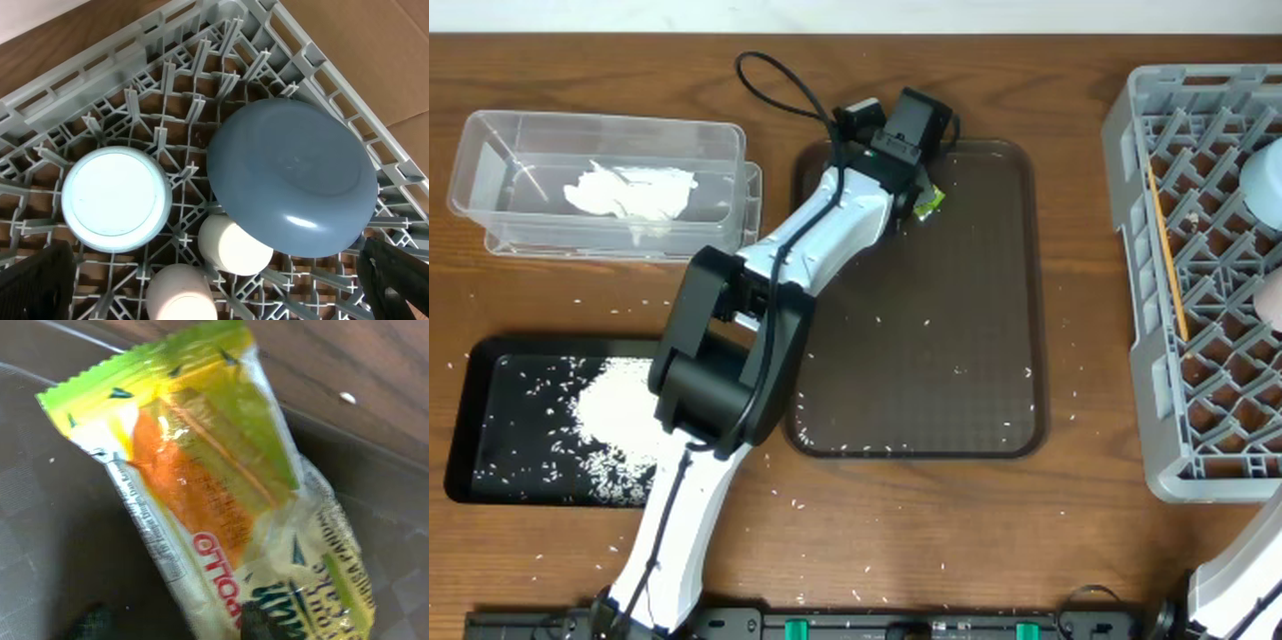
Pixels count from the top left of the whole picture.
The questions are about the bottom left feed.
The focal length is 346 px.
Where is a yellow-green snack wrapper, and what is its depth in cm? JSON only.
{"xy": [232, 508], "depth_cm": 8.9}
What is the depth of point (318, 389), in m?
0.124
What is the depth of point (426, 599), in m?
0.123
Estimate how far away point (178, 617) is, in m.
0.105
